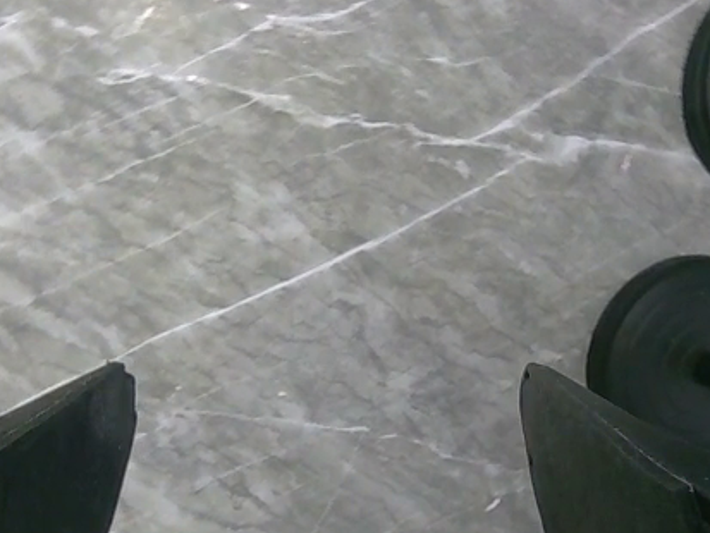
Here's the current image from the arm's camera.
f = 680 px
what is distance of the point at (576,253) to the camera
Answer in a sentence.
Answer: The point at (576,253) lies at roughly 13.4 inches from the camera.
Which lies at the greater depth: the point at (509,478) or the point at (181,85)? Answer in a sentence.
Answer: Given the point at (509,478) and the point at (181,85), the farther one from the lens is the point at (509,478).
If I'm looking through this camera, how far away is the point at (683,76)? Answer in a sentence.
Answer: The depth at the point at (683,76) is 13.1 inches.
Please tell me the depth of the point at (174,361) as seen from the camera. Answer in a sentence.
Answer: The camera sees the point at (174,361) at a depth of 12.2 inches.
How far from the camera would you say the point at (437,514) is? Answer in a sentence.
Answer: Judging by eye, the point at (437,514) is 13.7 inches from the camera.
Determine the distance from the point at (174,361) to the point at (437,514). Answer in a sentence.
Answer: In the real scene, the point at (174,361) and the point at (437,514) are separated by 6.2 inches, point to point.
